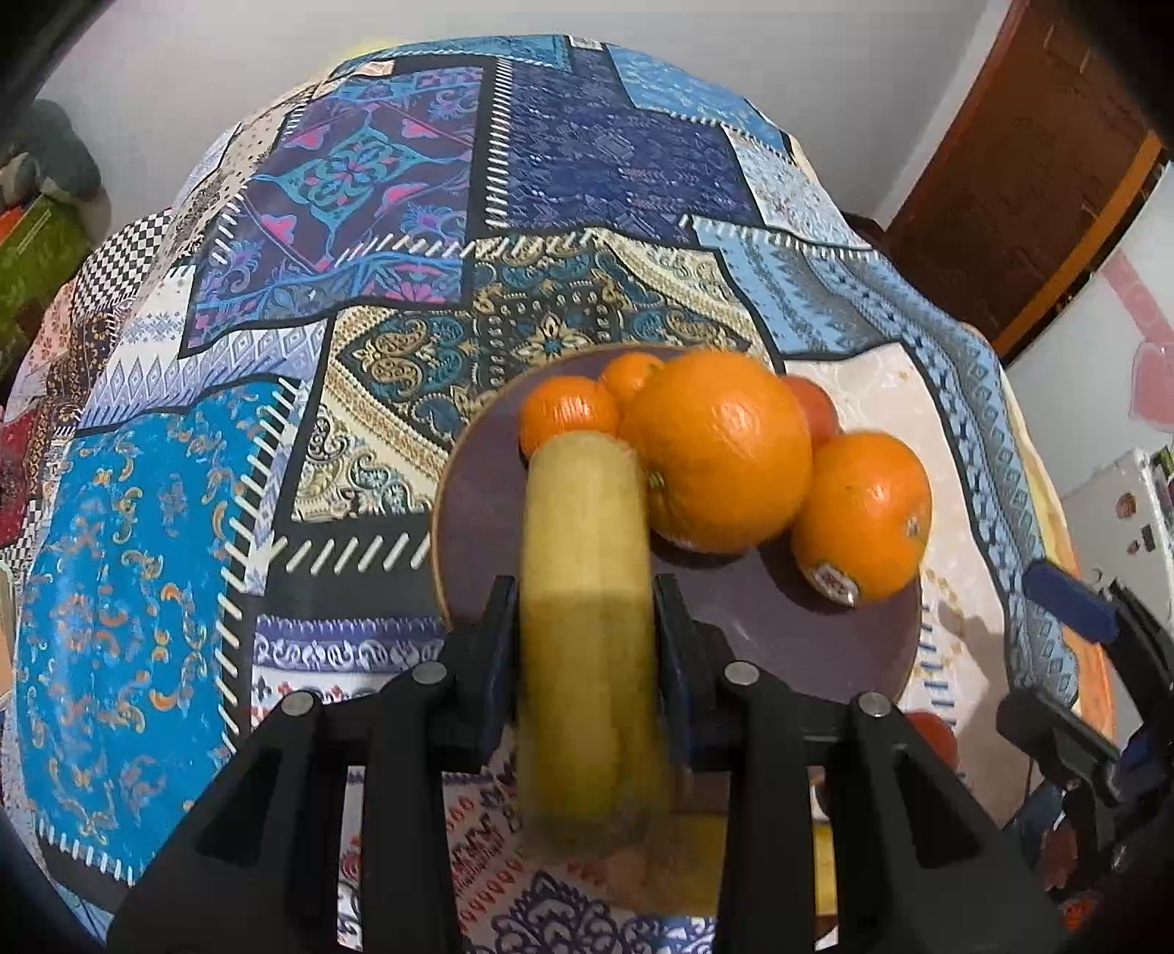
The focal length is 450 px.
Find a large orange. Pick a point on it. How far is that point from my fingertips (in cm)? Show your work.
Where the fingertips would meet: at (587, 591), depth ≈ 13.1 cm
Large orange: at (715, 428), depth ≈ 12.1 cm
Forward = object depth - fingertip depth = 12.1 - 13.1 = -1.0 cm
Right of the fingertips ≈ 3.5 cm
Down from the fingertips ≈ -4.7 cm
Straight-line distance = √(forward² + right² + down²) = √((-1.0)² + 3.5² + (-4.7)²) = 5.9 cm
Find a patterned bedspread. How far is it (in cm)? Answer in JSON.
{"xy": [246, 395], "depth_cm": 17.0}
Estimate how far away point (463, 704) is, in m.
0.071
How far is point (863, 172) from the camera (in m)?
1.367
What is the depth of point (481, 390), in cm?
19.2
